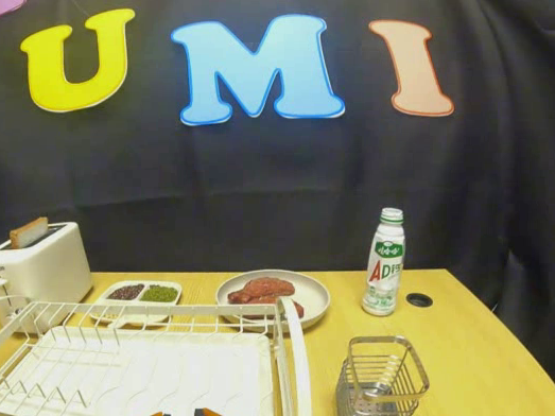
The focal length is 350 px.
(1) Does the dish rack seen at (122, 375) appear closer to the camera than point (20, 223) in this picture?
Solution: yes
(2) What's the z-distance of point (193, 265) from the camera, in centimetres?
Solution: 76.4 cm
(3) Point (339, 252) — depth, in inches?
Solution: 30.7 in
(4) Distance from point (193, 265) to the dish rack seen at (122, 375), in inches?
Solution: 16.3 in
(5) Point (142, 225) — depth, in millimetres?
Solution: 739 mm
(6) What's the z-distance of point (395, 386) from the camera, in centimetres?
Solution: 32.7 cm
